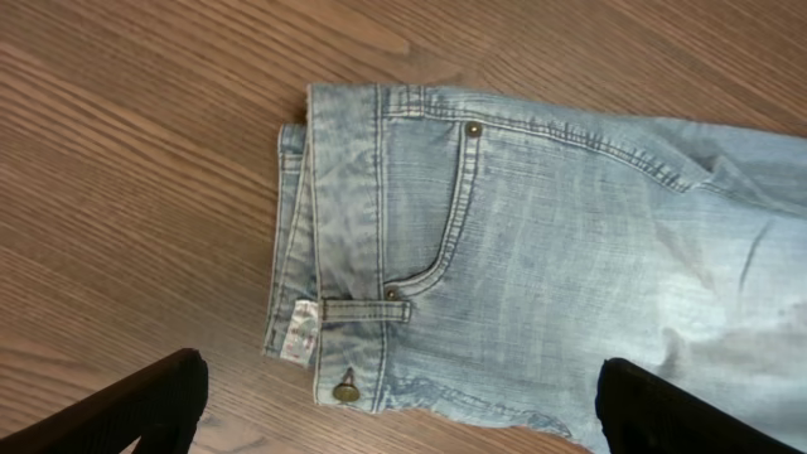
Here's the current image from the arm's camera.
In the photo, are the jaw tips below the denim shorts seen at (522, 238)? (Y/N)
Y
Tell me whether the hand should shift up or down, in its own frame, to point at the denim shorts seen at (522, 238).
down
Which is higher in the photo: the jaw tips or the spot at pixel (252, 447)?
the jaw tips
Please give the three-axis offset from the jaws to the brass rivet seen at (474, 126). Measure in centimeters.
4.6 right, then 1.4 up, then 19.8 forward
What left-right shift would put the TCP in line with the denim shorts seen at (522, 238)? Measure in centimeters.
8.0 right
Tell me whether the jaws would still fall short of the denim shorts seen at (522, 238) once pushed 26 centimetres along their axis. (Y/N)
N
